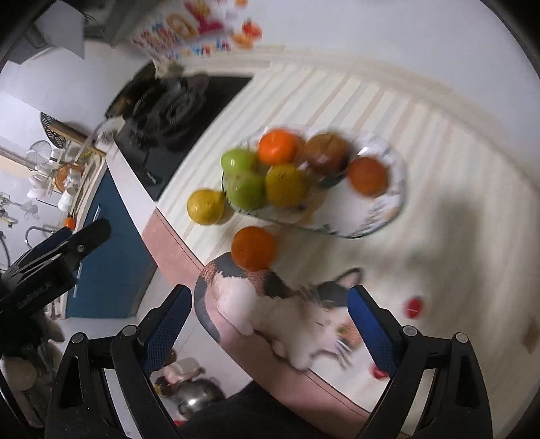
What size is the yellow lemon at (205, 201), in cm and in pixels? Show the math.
True size ~ 5.6 cm
Endpoints: (203, 224), (207, 189)
Size in pixels = sqrt((207 - 203)**2 + (224 - 189)**2) = 35 px
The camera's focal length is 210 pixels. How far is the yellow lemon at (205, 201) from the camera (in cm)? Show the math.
Distance = focal length * true size / size in pixels = 210 * 5.6 / 35 = 33.6 cm
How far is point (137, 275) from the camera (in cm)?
135.0
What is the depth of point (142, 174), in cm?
51.0
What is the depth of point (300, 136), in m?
0.307
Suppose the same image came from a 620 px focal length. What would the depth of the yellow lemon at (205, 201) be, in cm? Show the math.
Distance = focal length * true size / size in pixels = 620 * 5.6 / 35 = 99.2 cm
